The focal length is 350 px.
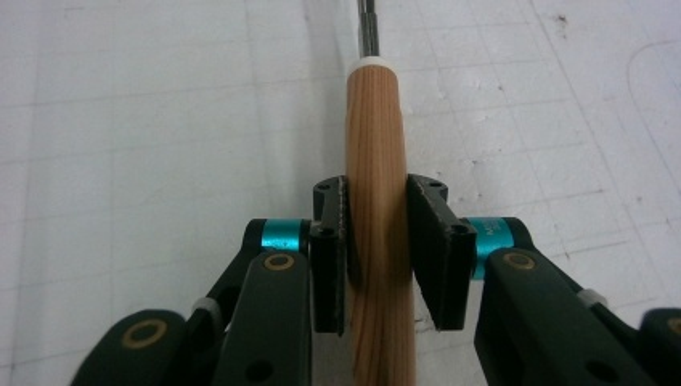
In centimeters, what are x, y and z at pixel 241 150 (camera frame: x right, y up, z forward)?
(-3.3, 1.5, 11.8)

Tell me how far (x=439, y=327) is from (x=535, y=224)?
67 millimetres

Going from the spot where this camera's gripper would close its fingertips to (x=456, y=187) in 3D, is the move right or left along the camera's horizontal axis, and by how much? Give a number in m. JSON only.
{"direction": "right", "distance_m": 0.032}

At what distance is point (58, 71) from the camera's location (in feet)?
0.40

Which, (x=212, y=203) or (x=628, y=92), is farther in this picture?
(x=628, y=92)

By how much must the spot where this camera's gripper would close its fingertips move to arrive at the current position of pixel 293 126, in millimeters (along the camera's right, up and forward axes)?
(-25, 32, 11)

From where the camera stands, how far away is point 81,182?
10.9cm

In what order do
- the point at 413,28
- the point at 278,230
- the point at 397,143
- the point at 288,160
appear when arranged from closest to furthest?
the point at 278,230
the point at 397,143
the point at 288,160
the point at 413,28

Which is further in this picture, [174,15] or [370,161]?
[174,15]

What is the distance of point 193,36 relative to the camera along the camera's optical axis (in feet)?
0.43

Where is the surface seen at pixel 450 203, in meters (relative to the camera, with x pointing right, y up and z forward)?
(0.038, -0.003, 0.120)

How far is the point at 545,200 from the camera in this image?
124 millimetres

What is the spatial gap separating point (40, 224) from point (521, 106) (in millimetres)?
170

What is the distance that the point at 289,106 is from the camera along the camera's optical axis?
4.93 inches

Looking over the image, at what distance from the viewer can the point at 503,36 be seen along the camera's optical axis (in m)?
0.15

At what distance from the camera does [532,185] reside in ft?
0.41

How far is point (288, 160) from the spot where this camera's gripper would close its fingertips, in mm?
33

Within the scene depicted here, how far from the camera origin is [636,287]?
116 mm

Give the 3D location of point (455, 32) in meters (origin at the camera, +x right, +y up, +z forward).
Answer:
(0.049, 0.067, 0.145)

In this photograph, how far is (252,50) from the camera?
0.432 feet

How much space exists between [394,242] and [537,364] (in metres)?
0.04

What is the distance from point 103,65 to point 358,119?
9.5 centimetres

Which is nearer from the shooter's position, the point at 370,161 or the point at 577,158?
the point at 370,161

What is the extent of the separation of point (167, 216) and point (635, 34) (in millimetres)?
208

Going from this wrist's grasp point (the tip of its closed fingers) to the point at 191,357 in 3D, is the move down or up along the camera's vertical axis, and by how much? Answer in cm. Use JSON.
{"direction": "down", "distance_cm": 1.8}

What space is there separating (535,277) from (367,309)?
3.9 centimetres

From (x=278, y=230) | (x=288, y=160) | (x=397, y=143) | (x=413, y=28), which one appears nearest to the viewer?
(x=278, y=230)
